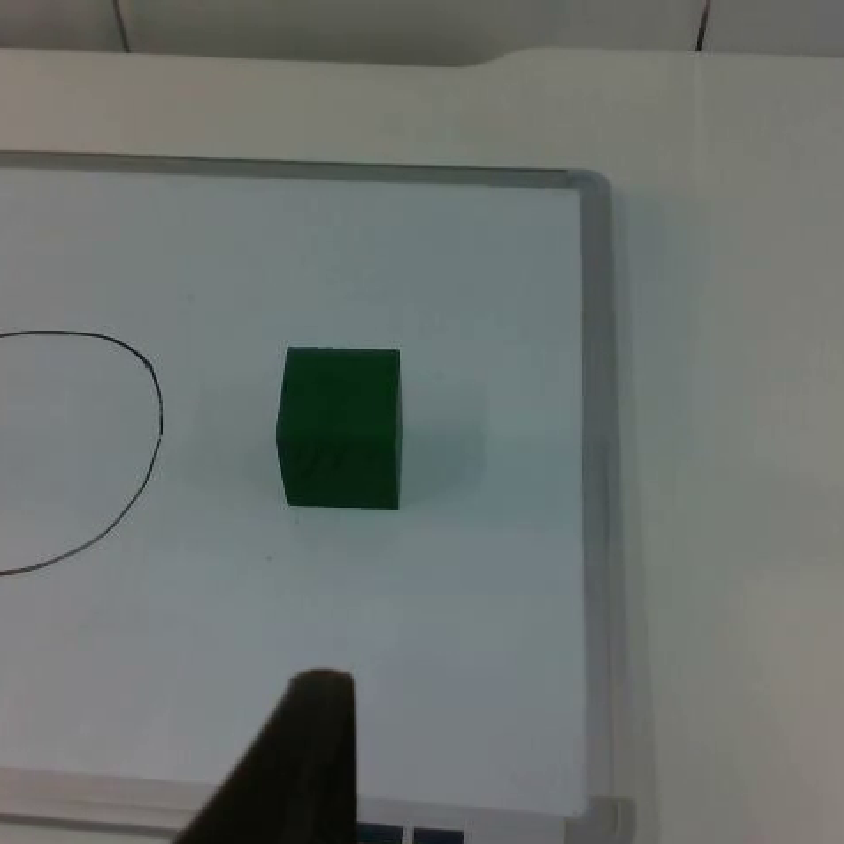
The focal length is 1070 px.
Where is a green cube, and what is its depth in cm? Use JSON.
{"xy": [342, 427], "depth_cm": 43.0}
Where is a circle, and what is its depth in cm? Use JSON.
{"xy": [7, 452], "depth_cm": 49.7}
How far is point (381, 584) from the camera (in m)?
0.443
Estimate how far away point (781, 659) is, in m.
0.418
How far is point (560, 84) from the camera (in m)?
0.676
